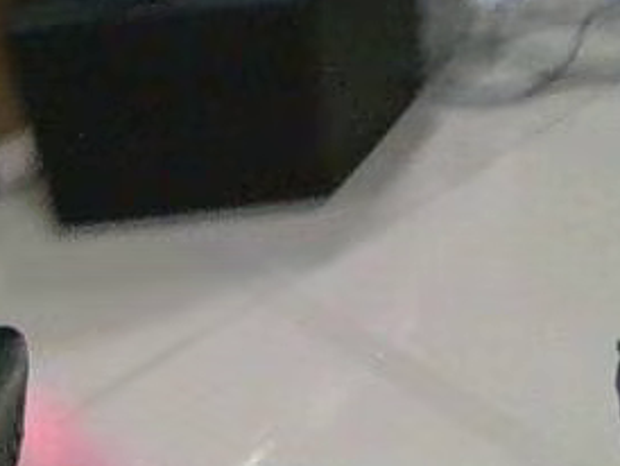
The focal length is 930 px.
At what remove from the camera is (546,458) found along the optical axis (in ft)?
2.835

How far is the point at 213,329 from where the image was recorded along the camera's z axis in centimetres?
103.2

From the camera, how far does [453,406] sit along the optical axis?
3.018 feet

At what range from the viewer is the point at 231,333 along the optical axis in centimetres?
102.2

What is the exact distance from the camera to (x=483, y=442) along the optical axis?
883 millimetres

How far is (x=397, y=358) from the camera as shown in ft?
3.200

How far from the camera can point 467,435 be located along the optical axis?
0.891 m

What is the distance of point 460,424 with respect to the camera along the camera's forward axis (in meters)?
0.901

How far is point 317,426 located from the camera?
90.9 cm
